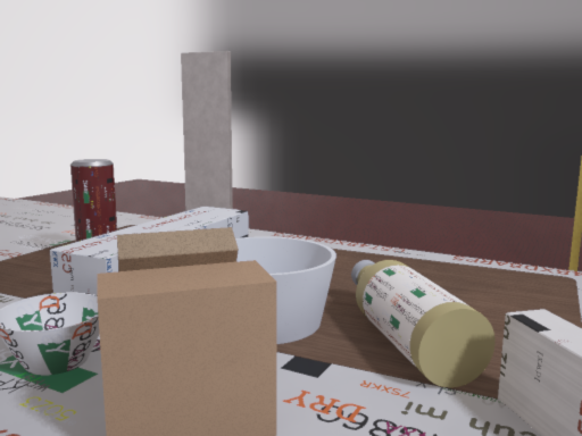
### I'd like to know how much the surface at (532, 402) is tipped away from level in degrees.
90

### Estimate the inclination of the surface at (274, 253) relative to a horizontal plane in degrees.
79

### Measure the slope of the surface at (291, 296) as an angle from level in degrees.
79

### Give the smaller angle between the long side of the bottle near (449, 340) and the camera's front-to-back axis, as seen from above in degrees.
14

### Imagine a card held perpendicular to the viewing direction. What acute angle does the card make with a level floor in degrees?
78

